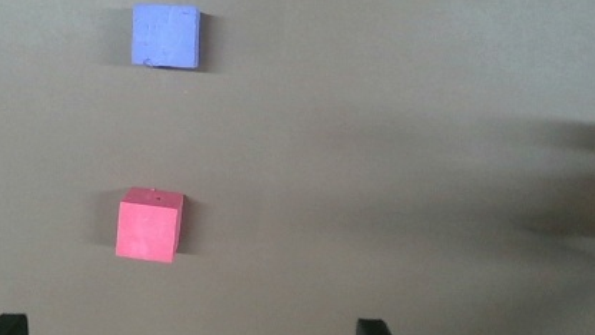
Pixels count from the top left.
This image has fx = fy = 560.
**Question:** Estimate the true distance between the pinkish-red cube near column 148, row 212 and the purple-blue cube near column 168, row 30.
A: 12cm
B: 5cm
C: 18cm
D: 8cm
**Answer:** C

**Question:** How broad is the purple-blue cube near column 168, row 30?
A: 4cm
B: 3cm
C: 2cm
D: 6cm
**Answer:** D

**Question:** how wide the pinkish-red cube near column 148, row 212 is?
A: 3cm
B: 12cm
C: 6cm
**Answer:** C

